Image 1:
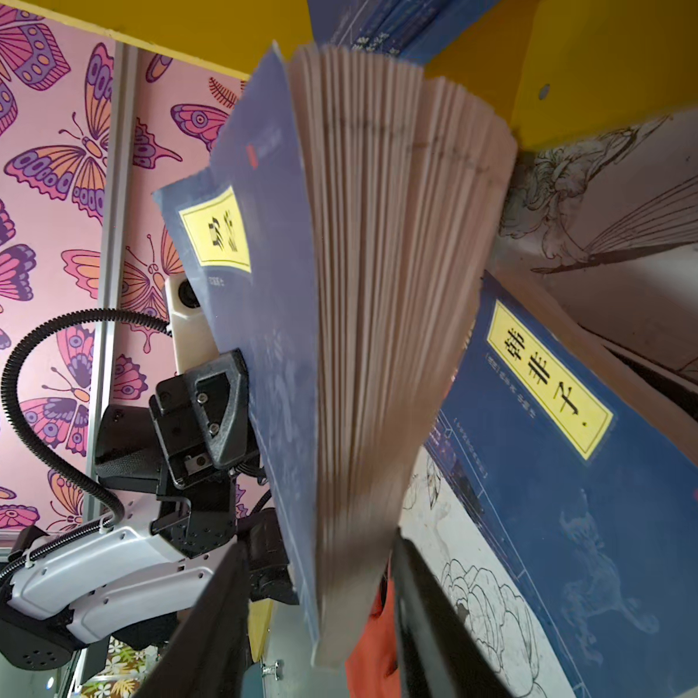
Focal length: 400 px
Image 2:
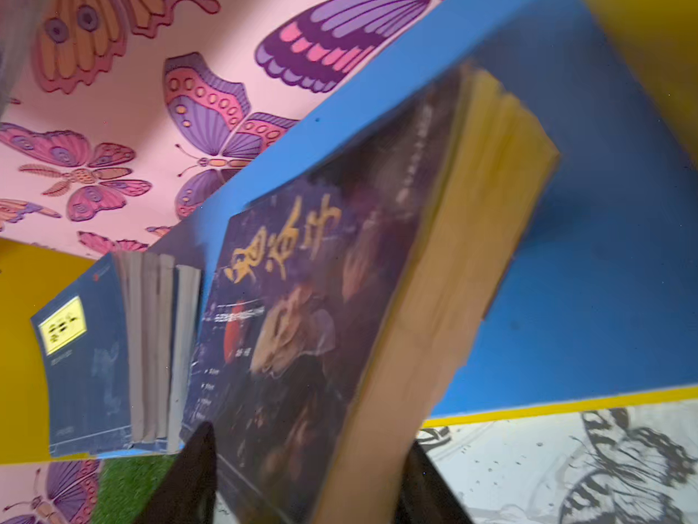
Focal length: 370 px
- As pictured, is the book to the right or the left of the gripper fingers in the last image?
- left
